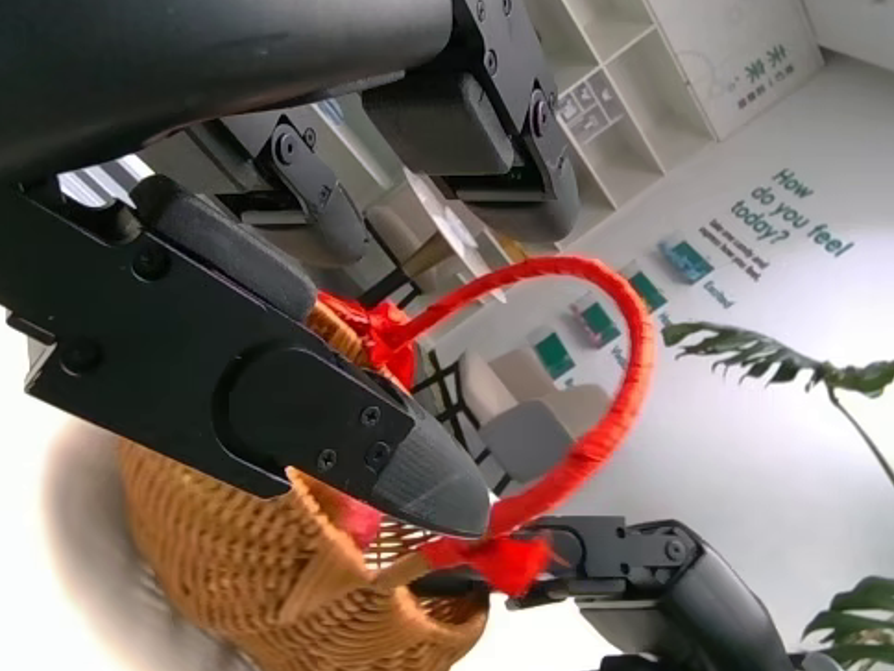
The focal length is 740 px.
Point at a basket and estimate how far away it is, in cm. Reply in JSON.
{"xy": [261, 572], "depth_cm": 23.7}
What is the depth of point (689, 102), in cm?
396.6
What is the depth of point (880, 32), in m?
3.366
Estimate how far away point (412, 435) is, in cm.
11.4
